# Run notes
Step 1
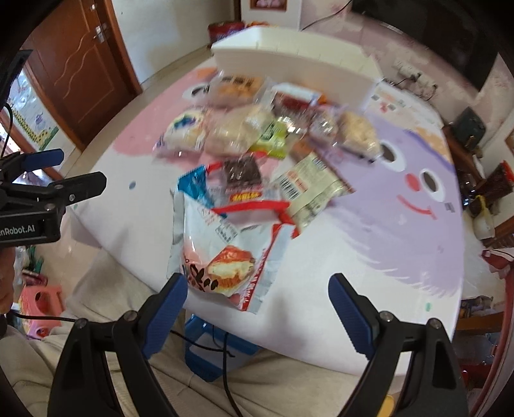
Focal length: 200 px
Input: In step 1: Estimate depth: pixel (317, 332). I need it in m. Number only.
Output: 0.167
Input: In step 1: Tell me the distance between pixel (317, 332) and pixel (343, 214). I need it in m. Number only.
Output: 0.134
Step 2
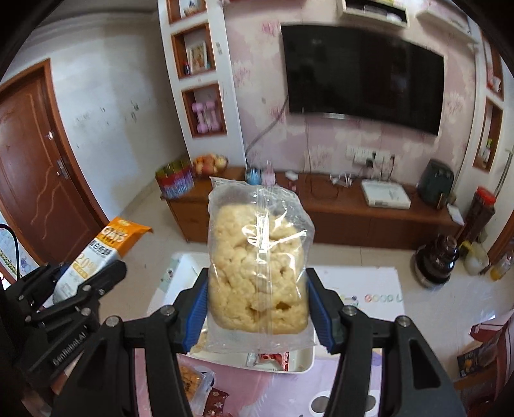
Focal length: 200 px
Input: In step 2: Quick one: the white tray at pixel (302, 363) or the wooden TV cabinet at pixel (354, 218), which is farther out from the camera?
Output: wooden TV cabinet
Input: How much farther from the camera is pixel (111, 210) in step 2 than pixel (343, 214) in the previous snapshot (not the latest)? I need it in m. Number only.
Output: 1.536
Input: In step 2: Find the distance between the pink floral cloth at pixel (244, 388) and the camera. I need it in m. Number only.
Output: 0.291
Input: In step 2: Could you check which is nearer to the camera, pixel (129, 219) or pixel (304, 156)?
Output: pixel (304, 156)
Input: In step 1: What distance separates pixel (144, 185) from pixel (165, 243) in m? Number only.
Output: 0.097
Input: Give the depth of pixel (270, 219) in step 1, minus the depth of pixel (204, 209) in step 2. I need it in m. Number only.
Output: -0.994
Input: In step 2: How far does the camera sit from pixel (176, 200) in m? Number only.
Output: 1.207
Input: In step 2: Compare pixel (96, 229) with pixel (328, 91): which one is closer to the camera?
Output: pixel (328, 91)
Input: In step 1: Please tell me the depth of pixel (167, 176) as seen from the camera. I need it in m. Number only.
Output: 0.240
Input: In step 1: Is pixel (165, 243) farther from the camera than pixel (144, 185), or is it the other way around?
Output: pixel (144, 185)
